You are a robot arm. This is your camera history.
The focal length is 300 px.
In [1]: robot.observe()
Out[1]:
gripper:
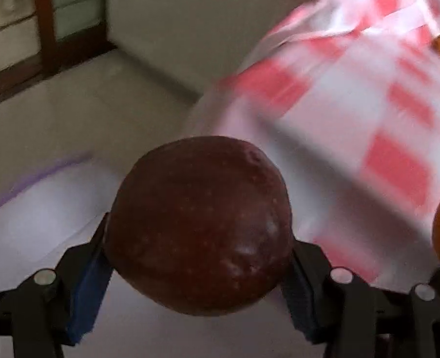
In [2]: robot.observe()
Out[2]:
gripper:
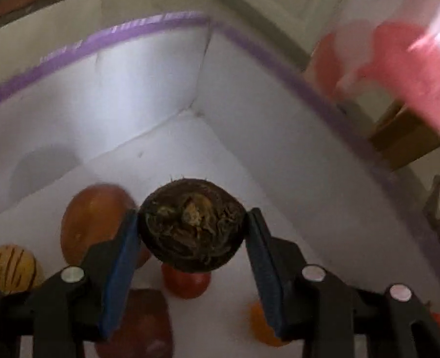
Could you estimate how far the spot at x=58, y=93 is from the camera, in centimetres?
16.8

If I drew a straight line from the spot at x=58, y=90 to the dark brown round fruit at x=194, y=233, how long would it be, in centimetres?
13.5

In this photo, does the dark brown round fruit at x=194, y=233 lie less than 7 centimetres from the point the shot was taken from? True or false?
false

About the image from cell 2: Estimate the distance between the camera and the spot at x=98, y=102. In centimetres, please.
20.2

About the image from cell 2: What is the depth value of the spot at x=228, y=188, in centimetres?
26.5

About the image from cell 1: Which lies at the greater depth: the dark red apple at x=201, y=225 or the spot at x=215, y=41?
spot at x=215, y=41

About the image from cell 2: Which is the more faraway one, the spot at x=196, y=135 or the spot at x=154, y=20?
spot at x=196, y=135

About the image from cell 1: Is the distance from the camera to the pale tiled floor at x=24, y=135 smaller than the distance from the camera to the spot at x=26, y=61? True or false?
true

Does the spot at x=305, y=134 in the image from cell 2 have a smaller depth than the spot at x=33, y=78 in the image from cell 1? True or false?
true

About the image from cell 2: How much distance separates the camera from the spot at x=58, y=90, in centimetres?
16.7

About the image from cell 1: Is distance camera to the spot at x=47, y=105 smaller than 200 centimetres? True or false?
true

